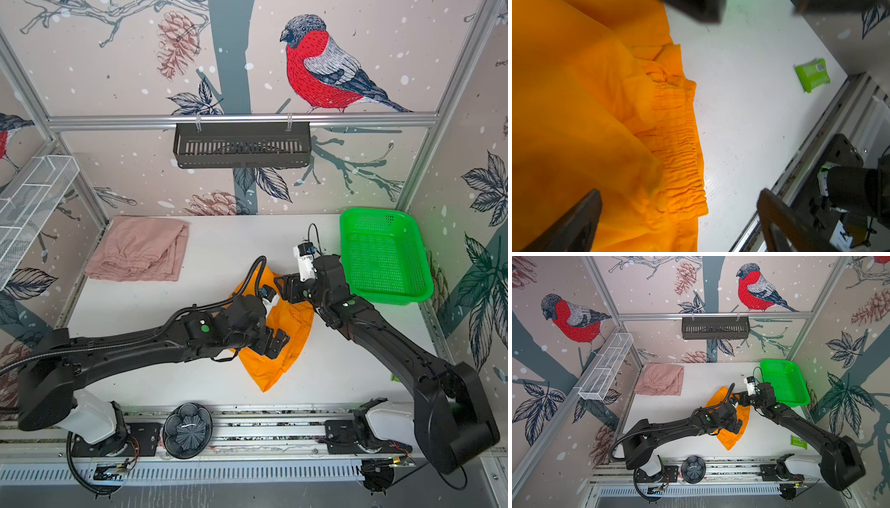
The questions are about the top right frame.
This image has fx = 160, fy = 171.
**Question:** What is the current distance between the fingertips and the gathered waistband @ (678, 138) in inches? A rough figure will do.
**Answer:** The gap from the gripper tips to the gathered waistband @ (678, 138) is around 3 in.

